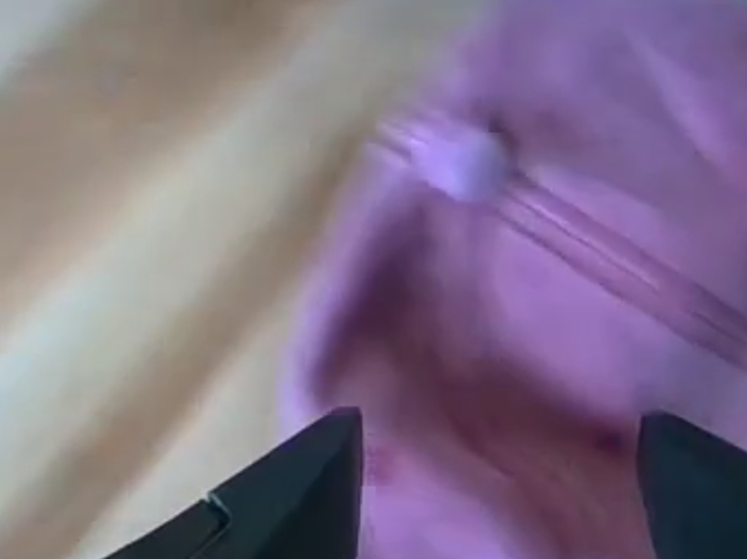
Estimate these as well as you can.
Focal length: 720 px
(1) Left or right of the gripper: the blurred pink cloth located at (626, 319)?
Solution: right
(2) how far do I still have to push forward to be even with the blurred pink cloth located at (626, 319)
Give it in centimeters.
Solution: 5.5
